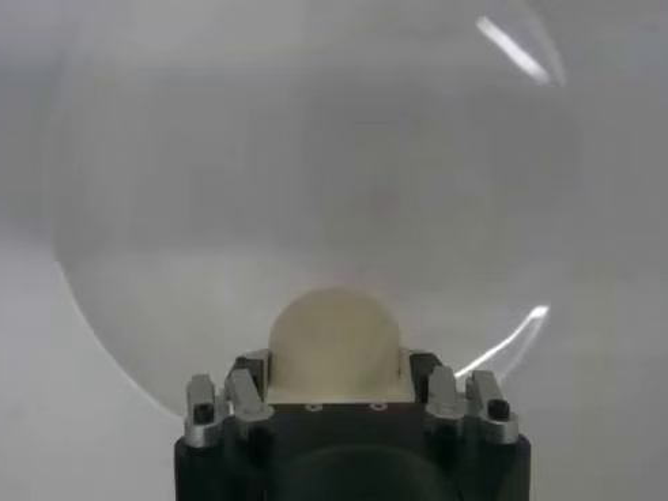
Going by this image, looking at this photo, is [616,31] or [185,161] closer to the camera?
[185,161]

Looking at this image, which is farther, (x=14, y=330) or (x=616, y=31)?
(x=616, y=31)

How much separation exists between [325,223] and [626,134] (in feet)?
0.699

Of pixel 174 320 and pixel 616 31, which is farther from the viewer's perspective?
pixel 616 31

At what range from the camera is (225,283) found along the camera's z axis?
10.61 inches

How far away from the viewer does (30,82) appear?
0.809 feet

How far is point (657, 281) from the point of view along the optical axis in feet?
1.060

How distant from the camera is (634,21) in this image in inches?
11.95

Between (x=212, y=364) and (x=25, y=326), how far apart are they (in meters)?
0.112

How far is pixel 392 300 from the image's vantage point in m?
0.287

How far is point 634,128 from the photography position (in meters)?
0.310

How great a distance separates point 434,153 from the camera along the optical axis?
282 millimetres

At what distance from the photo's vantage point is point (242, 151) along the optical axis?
0.265 meters

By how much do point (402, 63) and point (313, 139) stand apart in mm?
71

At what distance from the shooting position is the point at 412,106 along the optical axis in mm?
278

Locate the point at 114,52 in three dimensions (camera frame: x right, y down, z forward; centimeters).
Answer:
(-12.1, -11.0, 24.3)

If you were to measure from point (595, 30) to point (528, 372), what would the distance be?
22.8 centimetres

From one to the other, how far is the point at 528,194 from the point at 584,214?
4.7 centimetres

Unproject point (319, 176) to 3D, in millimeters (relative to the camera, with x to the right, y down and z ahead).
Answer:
(-9, -45, 273)

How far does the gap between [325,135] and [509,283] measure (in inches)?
5.94

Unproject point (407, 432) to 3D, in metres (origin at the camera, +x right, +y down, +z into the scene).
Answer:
(0.024, 0.060, 0.148)
